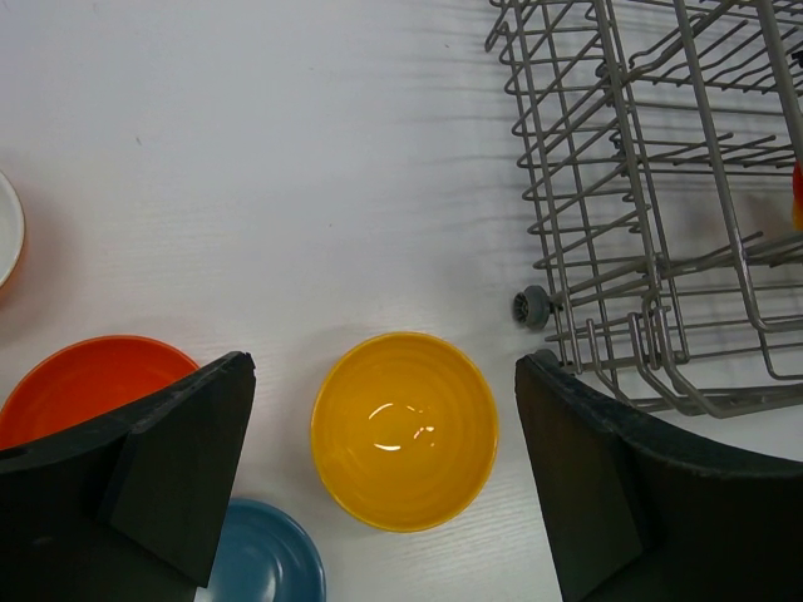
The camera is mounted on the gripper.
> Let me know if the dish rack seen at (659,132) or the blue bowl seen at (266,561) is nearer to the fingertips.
The nearer one: the blue bowl.
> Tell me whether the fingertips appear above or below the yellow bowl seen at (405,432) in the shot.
The fingertips appear above the yellow bowl seen at (405,432) in the shot.
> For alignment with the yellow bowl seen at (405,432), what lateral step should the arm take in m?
0.007 metres right to line up with the yellow bowl seen at (405,432).
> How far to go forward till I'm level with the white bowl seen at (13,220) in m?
That'd be 0.139 metres.
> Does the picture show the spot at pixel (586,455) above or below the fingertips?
In the picture, the spot at pixel (586,455) is below the fingertips.
